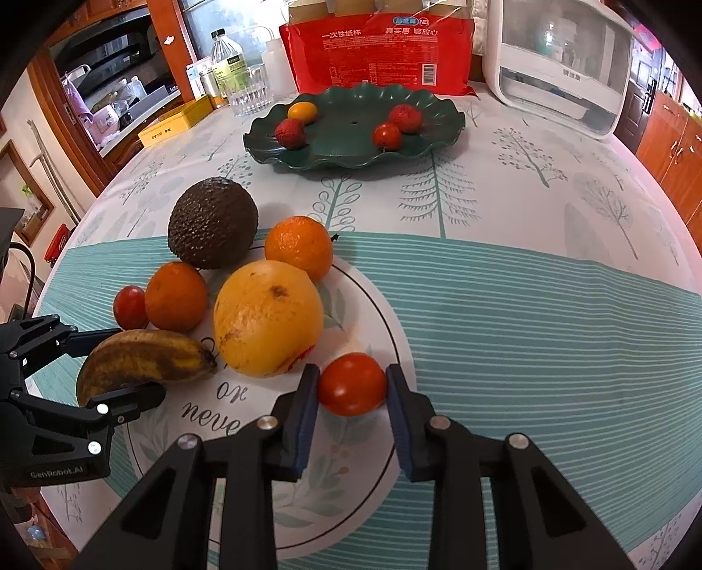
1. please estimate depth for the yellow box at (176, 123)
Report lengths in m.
0.382 m
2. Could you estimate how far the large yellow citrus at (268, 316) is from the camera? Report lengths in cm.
9.9 cm
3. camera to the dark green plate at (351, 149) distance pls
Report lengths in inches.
8.9 in
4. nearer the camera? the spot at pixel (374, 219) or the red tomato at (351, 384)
The red tomato at (351, 384)
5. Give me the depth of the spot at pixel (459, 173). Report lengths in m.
0.202 m
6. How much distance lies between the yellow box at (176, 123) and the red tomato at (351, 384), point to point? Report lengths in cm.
62.1 cm
